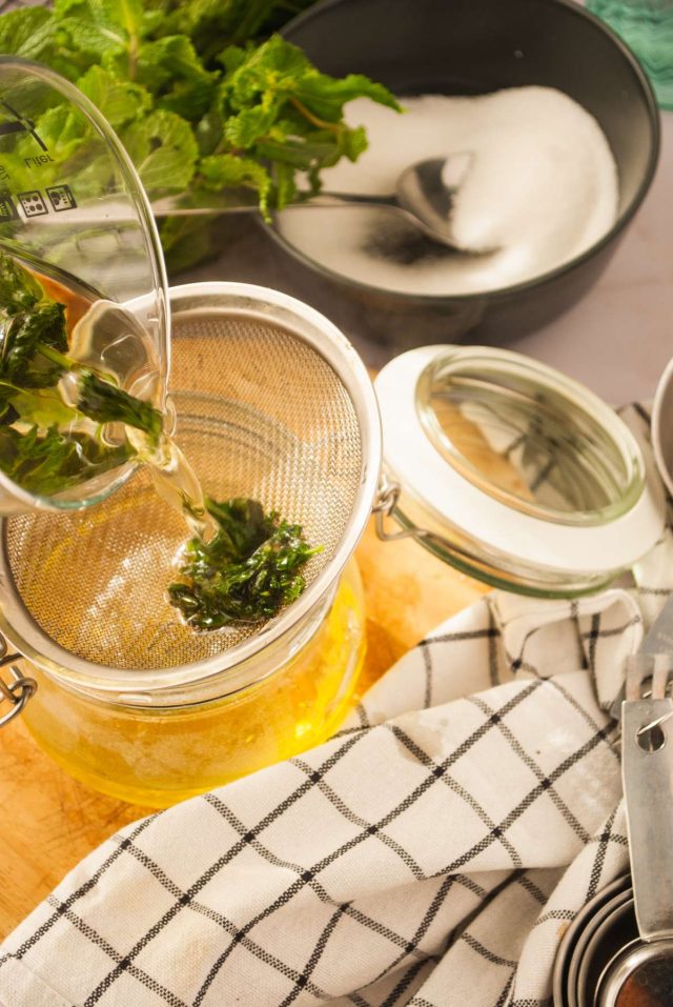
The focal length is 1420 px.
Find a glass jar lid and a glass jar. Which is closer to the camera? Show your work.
Glass jar lid: pixel (514, 470), depth ≈ 49.3 cm
Glass jar: pixel (209, 711), depth ≈ 42.7 cm
Comparison: 42.7 < 49.3
Closer to the camera: glass jar
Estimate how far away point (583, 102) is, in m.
0.543
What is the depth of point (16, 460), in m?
0.358
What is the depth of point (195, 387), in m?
0.466
